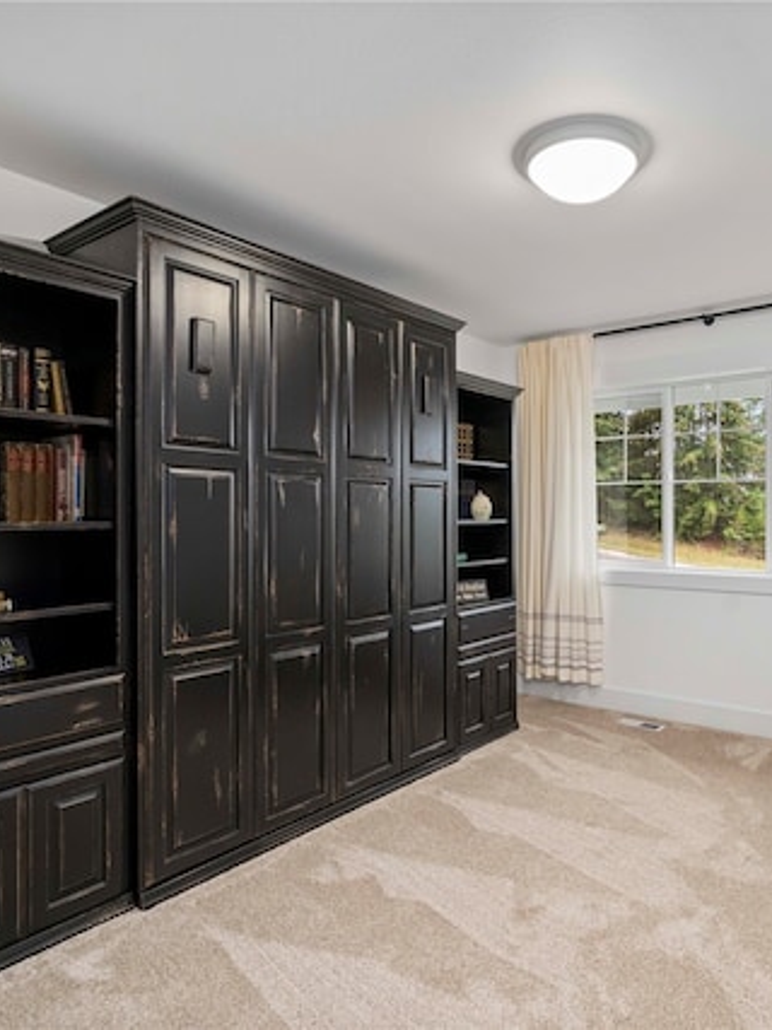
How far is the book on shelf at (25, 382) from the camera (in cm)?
224.6
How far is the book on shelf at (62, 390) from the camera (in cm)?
233.6
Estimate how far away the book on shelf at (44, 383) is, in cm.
230.5
